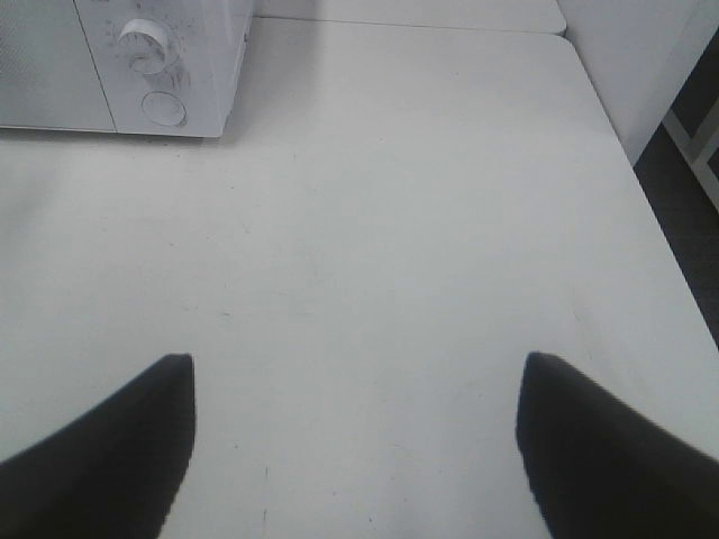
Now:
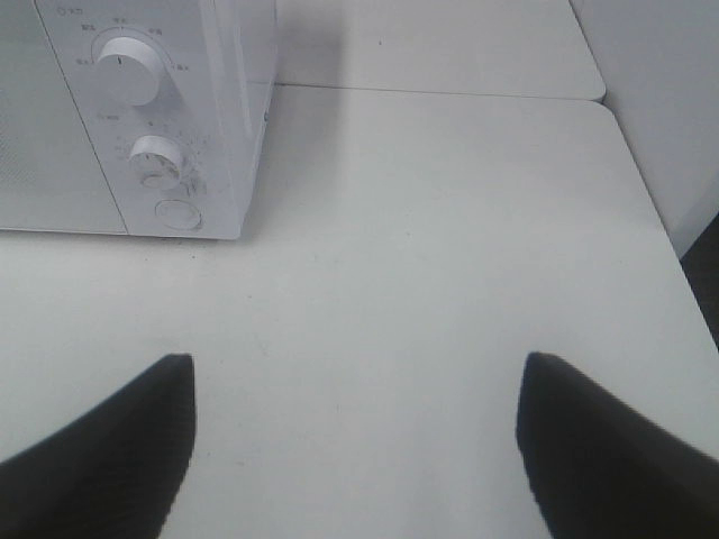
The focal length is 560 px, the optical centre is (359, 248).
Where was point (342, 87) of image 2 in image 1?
[318, 19]
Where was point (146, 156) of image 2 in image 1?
[134, 36]
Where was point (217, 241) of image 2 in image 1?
[201, 144]
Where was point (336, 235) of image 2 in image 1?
[313, 140]
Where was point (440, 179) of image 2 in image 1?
[411, 96]
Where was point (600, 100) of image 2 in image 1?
[561, 34]
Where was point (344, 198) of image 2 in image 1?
[321, 110]
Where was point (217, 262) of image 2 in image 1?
[201, 160]
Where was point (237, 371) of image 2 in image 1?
[221, 246]
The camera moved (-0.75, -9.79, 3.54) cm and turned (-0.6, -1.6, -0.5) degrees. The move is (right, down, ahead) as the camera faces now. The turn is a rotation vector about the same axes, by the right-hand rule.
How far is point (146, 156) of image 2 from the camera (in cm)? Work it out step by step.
In image 1: (134, 36)
Lens distortion: small
Without the rotation = (134, 36) rotated by (0.6, 1.6, 0.5) degrees = (153, 30)
Disparity in y = 30 - 156 = -126 px
Pixels from centre = 30 - 248 = -218 px
Depth = (focal length * move down - pixels from centre * move ahead) / disparity = (560 * (-9.79) - (-218) * 3.54) / (-126) = (-5482.4 - (-771.72)) / (-126) = -4710.68 / (-126) = 37.4 cm
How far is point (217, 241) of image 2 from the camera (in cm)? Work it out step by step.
In image 1: (201, 144)
Lens distortion: small
Without the rotation = (201, 144) rotated by (0.6, 1.6, 0.5) degrees = (218, 137)
Disparity in y = 137 - 241 = -104 px
Pixels from centre = 137 - 248 = -111 px
Depth = (focal length * move down - pixels from centre * move ahead) / disparity = (560 * (-9.79) - (-111) * 3.54) / (-104) = (-5482.4 - (-392.94)) / (-104) = -5089.46 / (-104) = 48.9 cm
